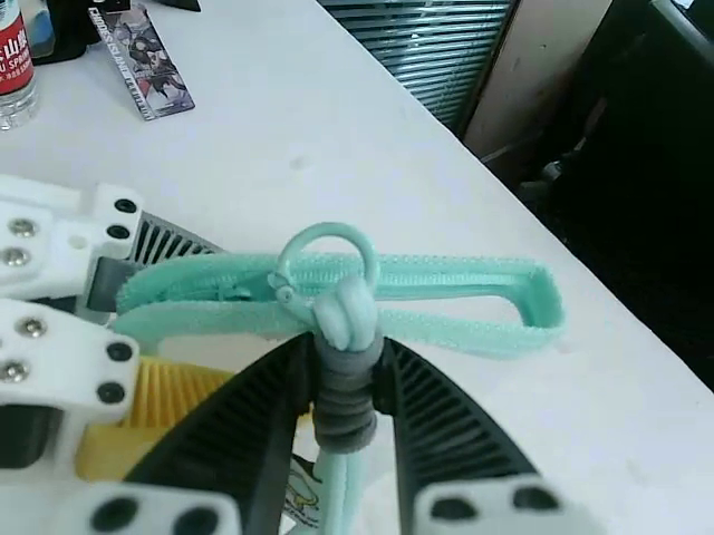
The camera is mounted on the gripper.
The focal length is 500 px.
Seen from the camera, the point at 202,22 lies further off than the point at 35,119 by about 158 mm.
Out of the point at 292,222 and the point at 460,420, the one further from the camera is the point at 292,222.
The camera sees the point at 75,108 at a depth of 425 mm.
The actual distance between the point at 610,468 and the point at 460,420 is close to 319 mm.
